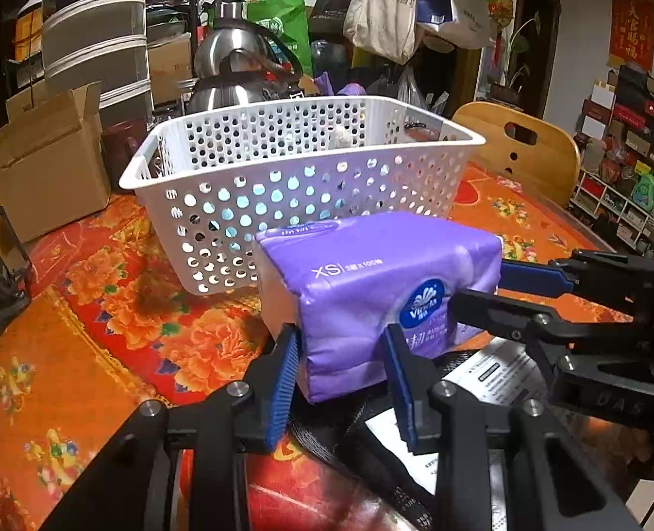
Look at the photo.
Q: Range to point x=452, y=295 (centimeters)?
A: Point x=452, y=295 sits about 13.6 centimeters away.
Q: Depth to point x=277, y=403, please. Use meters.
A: The depth is 0.079 meters.
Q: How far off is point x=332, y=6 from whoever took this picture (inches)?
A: Its depth is about 38.7 inches.
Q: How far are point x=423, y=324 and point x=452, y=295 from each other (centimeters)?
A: I get 2.1 centimeters.
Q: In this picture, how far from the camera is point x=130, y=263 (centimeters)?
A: 28.2 centimeters from the camera.
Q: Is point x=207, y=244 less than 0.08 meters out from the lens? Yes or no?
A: no
